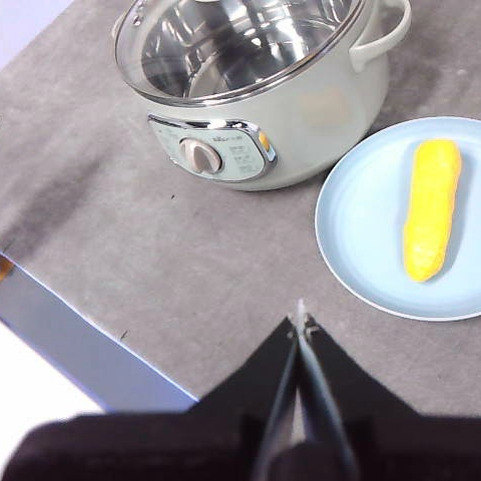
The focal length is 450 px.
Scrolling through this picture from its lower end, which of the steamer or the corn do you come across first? the corn
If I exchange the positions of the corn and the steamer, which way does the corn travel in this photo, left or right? left
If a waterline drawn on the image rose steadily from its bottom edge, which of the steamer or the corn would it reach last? the steamer
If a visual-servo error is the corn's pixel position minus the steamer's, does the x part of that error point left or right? right
